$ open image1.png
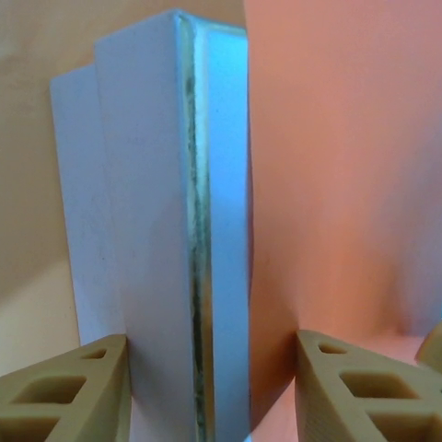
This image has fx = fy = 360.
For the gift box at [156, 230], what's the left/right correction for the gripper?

Left: 1.1cm

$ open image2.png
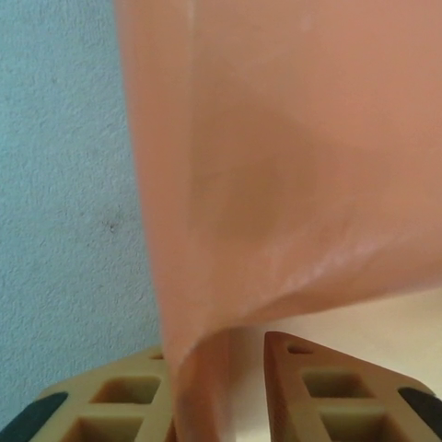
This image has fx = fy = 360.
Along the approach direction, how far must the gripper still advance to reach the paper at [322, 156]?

4.0cm

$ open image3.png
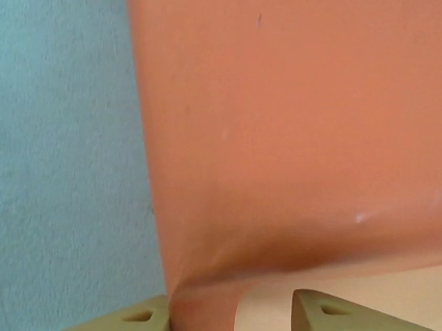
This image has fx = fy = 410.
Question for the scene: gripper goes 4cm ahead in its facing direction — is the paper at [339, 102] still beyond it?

Yes

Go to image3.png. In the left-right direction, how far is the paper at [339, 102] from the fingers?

Right: 3.5cm

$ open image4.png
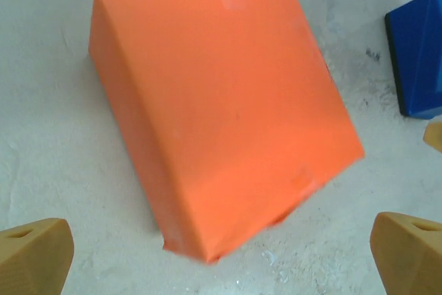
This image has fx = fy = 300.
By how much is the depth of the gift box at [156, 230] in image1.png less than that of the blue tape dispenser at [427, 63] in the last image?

30.1cm

